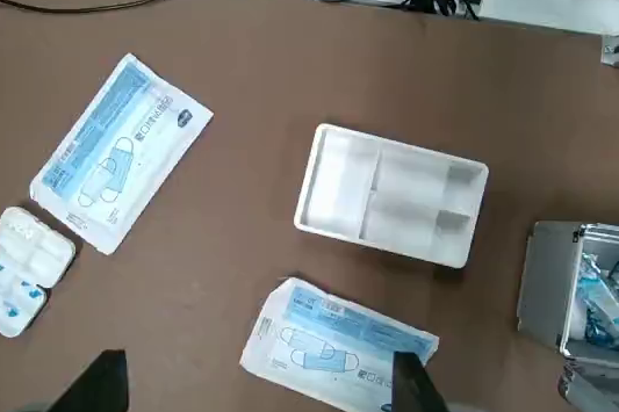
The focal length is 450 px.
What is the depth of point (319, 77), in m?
0.630
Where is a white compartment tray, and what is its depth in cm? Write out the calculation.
Location: (379, 193)
Opposite edges: (306, 175), (476, 216)
Apparent size = √((476 - 306)² + (216 - 175)²) = 175 px
True size ≈ 23.5 cm
Distance from the camera = focal length × true size / apparent size = 450 × 23.5 / 175 = 60.4 cm
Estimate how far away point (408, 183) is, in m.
0.625
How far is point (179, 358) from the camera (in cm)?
62.6
